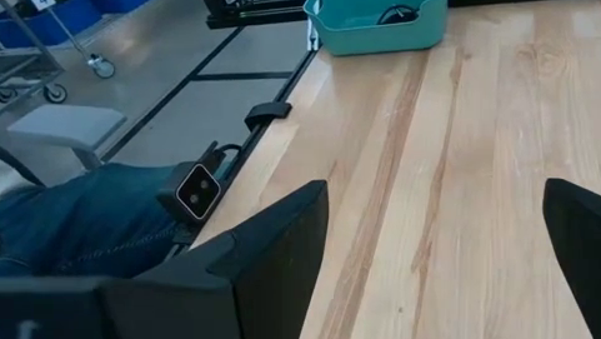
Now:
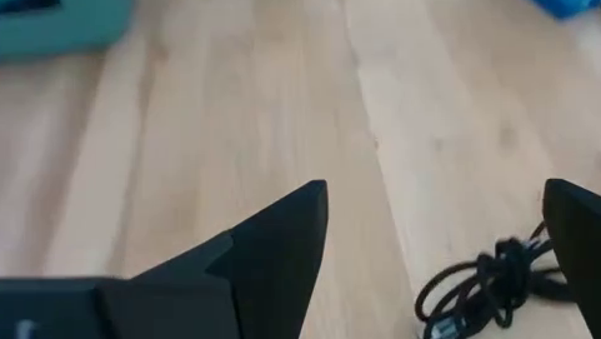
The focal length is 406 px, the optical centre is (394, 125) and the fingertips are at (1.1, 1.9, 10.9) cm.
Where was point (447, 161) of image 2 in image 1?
out of view
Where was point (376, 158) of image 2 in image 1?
out of view
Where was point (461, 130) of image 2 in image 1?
out of view
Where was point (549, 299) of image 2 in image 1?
out of view
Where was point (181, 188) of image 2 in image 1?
[482, 142]
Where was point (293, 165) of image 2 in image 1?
[570, 141]
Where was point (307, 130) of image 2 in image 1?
[582, 117]
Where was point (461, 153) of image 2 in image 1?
out of view
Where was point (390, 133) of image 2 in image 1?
out of view
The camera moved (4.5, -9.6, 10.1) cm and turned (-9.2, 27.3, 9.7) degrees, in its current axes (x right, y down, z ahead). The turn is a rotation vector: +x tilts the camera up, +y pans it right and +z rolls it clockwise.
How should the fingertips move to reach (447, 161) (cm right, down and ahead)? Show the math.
Same point in image 1: out of view, so can't triangulate
Estimated depth ≈ 31.8 cm
Right of the camera = (x − centre x) × depth / focal length = (447 − 394) × 31.8 / 406 = 4.2 cm
Down from the camera = (y − centre y) × depth / focal length = (161 − 125) × 31.8 / 406 = 2.8 cm
From the fingertips = (right, down, depth) − fingertips = (4.2, 2.8, 31.8) − (1.1, 1.9, 10.9) = (3.1, 0.9, 20.9) cm
Would closing now pinch that exact spot? no
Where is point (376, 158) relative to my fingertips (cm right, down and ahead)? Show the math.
Same point in image 1: out of view, so can't triangulate
Estimated depth ≈ 31.7 cm
Right of the camera = (x − centre x) × depth / focal length = (376 − 394) × 31.7 / 406 = -1.4 cm
Down from the camera = (y − centre y) × depth / focal length = (158 − 125) × 31.7 / 406 = 2.6 cm
From the fingertips = (right, down, depth) − fingertips = (-1.4, 2.6, 31.7) − (1.1, 1.9, 10.9) = (-2.5, 0.7, 20.8) cm
Would closing now pinch that exact spot? no
